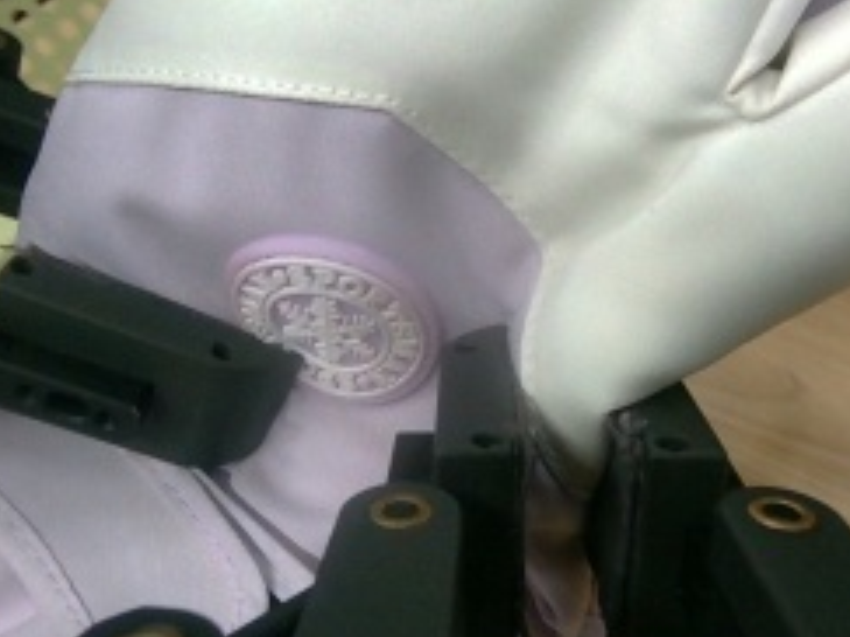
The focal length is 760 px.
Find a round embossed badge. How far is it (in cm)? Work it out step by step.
Position in the image: (334, 323)
Endpoints: (260, 243), (415, 389)
Size in the image = √((415 - 260)² + (389 - 243)²) = 213 px
Real size ≈ 2.7 cm
Distance from the camera = focal length · real size / size in the image = 760 · 2.7 / 213 = 9.6 cm
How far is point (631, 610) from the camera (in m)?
0.08
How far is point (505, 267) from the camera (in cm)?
9.3
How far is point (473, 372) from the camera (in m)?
0.09
